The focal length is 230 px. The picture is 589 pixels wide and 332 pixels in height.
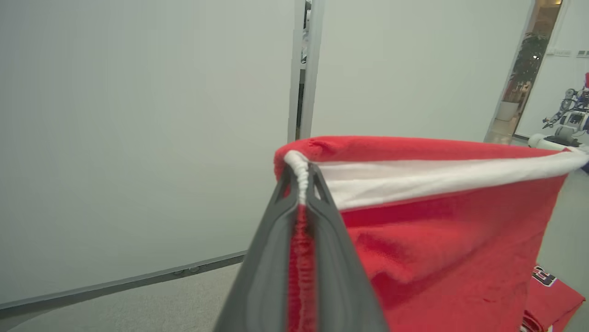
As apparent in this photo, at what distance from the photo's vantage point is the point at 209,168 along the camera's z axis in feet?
2.256

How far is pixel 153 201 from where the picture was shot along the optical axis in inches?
25.98

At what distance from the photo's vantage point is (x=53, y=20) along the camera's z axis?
0.425 meters

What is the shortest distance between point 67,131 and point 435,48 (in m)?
1.174

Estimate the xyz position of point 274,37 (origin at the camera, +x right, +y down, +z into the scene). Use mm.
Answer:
(-56, -332, 612)

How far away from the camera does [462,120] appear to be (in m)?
1.039

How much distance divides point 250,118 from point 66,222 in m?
0.584

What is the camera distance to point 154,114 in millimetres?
576

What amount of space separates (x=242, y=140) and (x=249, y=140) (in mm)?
21

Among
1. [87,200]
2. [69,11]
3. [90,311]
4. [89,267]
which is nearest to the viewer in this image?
[90,311]

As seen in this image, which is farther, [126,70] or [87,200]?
[87,200]

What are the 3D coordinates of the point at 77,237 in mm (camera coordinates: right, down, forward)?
(-623, 227, 610)

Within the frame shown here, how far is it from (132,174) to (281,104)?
471 millimetres

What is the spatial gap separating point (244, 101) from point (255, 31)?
187mm

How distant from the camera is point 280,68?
25.76 inches

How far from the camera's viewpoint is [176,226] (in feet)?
2.354

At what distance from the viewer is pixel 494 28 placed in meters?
0.898

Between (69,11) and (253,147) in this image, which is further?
(253,147)

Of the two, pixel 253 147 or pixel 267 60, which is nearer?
pixel 267 60

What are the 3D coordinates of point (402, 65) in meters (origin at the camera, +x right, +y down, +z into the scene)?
(0.390, -0.337, 0.803)

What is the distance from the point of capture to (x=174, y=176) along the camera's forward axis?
65.5cm

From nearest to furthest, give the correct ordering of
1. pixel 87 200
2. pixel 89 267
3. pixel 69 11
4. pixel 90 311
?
1. pixel 90 311
2. pixel 69 11
3. pixel 87 200
4. pixel 89 267

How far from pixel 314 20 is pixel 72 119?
668 mm
